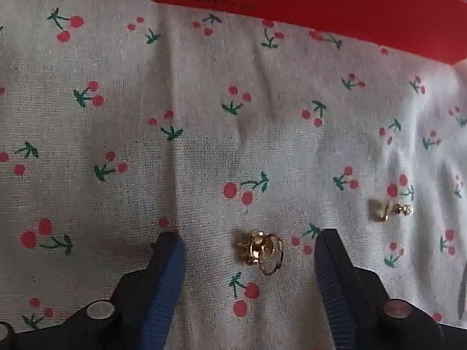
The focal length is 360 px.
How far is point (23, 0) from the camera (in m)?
0.12
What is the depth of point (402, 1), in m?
0.14
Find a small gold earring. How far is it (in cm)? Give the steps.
Position in the image: (259, 248)
Endpoints: (253, 264), (272, 234)
Apparent span = √((272 - 253)² + (264 - 234)²) = 36 px
Real span ≈ 1.4 cm
Depth = focal length × real span / apparent span = 360 × 1.4 / 36 = 14.0 cm
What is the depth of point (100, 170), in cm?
12.2
